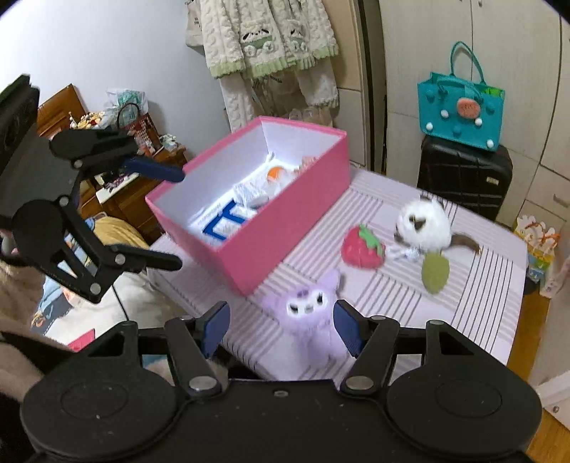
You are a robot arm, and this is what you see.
Q1. Taking depth into account, what's the distance between the black suitcase at (463, 178) and the purple plush at (308, 310)?
A1. 79.9 cm

Q2. Is the red strawberry at (362, 249) at less than 16 cm from the camera?
A2. No

Q3. Tell me the distance from the viewpoint to the teal bag at (460, 114).
A3. 61.3 cm

Q4. Is it the case that the open pink box at (285, 228) is closer to the camera than the green plush at (434, 272)?
A4. No

Q5. depth of the surface at (239, 44)
A5. 74.5 cm

Q6. delta depth the orange-and-white toy at (276, 175) vs the purple plush at (308, 310)?
A6. 17.4 cm

Q7. Distance from the teal bag at (460, 114) to the green plush at (434, 272)?
A7. 66.1 cm

Q8. ok so the black suitcase at (463, 178) and the striped table at (474, 306), which one is further away from the camera in this shot
A8. The black suitcase

